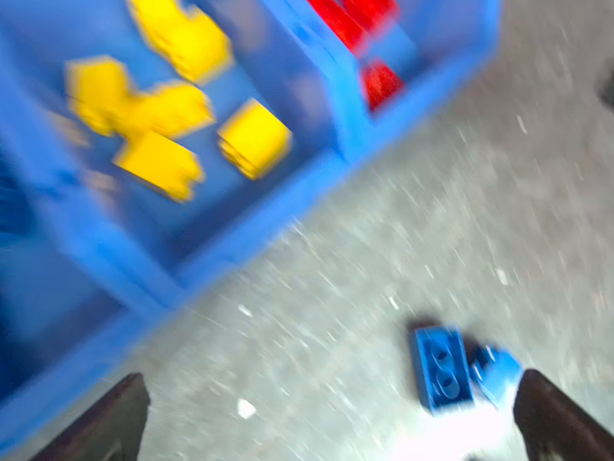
1. Suppose this picture is shown in a mirrored, selfie-style preview. Does the yellow brick at 255,136 appear on the right or left side of the blue lego at 444,386?
[A] left [B] right
B
2. Which would survive longer if the image were gradually cropped from the left: the smooth-sided blue plastic brick at 496,370 or the yellow brick at 255,136?
[A] the yellow brick [B] the smooth-sided blue plastic brick
B
3. Suppose the robot wants the smooth-sided blue plastic brick at 496,370 to leave its view as fast as possible. Should it rotate the camera left or right?
[A] left [B] right
A
